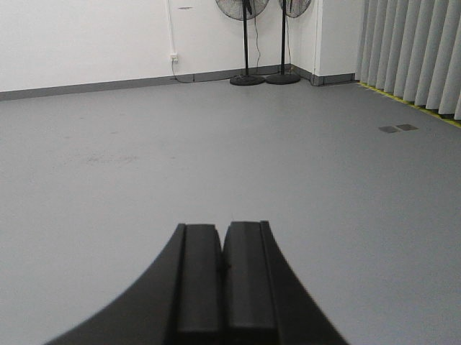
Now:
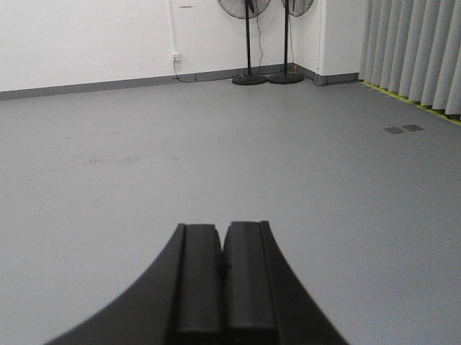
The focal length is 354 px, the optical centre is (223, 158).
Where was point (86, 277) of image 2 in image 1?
[86, 272]
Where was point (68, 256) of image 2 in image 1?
[68, 253]
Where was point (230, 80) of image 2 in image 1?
[228, 80]
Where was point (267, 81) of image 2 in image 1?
[265, 82]
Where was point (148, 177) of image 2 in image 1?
[146, 176]
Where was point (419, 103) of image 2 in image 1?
[413, 103]
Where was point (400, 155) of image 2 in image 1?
[395, 154]
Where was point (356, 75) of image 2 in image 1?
[352, 75]
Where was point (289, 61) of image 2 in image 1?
[286, 62]
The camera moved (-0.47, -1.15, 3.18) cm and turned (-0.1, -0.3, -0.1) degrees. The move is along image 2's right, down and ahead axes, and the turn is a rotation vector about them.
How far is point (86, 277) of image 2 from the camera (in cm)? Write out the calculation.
Same point in image 1: (86, 272)
Lens distortion: small
With the camera's turn undone = (86, 272) rotated by (0.1, 0.3, 0.1) degrees = (88, 271)
Shift in y = 271 - 277 = -6 px, too small to triangulate
Estimated depth ≈ 134.2 cm
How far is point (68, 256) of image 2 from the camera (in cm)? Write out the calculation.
Same point in image 1: (68, 253)
Lens distortion: small
With the camera's turn undone = (68, 253) rotated by (0.1, 0.3, 0.1) degrees = (70, 252)
Shift in y = 252 - 256 = -4 px, too small to triangulate
Estimated depth ≈ 145.2 cm
